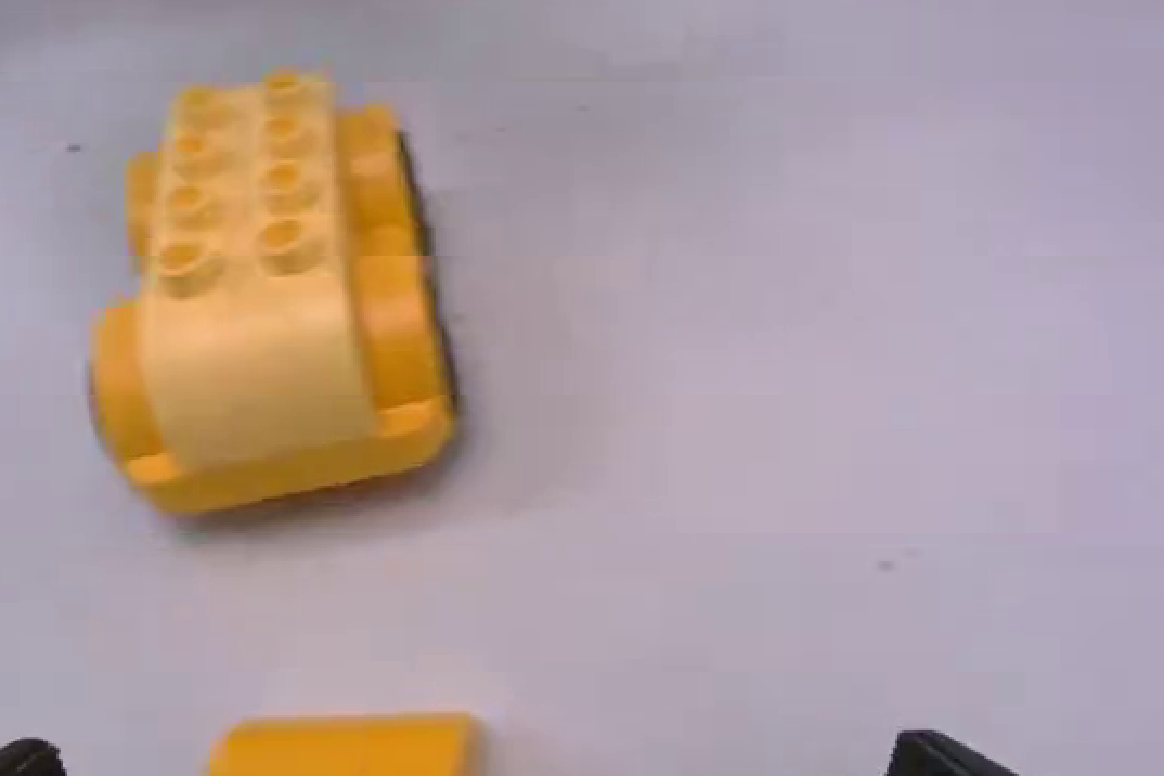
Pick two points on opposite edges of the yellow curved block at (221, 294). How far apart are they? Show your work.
True size: about 5.4 cm
Edge pixels: (102, 318), (422, 256)
Apparent size = sqrt((422 - 102)^2 + (318 - 256)^2) = 326 px
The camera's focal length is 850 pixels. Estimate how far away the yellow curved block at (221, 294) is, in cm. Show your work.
Depth = focal length * true size / apparent size = 850 * 5.4 / 326 = 14.1 cm
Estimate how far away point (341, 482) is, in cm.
14.6
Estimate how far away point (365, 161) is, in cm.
17.0
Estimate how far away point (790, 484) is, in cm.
14.6
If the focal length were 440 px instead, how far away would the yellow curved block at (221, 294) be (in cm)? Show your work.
Depth = focal length * true size / apparent size = 440 * 5.4 / 326 = 7.3 cm
